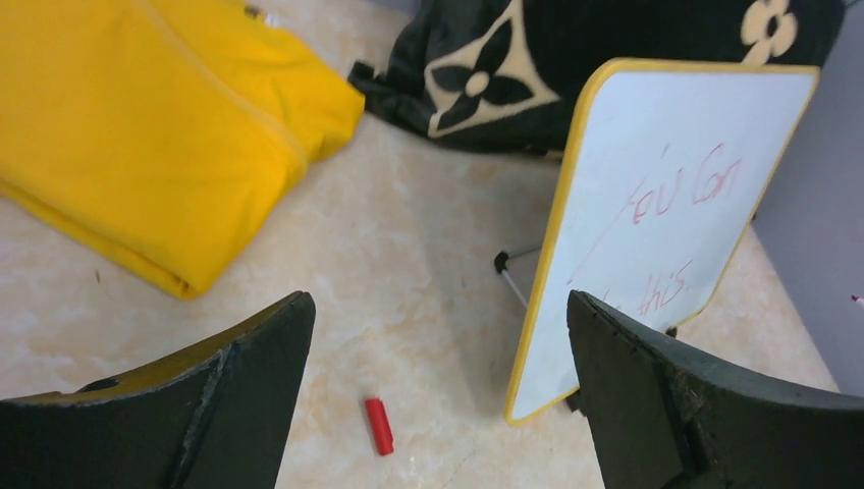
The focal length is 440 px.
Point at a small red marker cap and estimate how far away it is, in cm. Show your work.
Pixel: (378, 426)
Edge pixels: (370, 396), (388, 455)
Apparent size = √((388 − 370)² + (455 − 396)²) = 62 px
Actual size ≈ 4.3 cm
Distance from the camera = focal length × actual size / apparent size = 440 × 4.3 / 62 = 30.5 cm
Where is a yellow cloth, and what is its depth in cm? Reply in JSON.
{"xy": [132, 122], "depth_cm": 31.0}
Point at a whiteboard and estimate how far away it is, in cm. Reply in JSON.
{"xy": [672, 122], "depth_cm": 28.6}
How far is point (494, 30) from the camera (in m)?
0.41
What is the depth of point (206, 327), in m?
0.31
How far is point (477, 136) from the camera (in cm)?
46.7
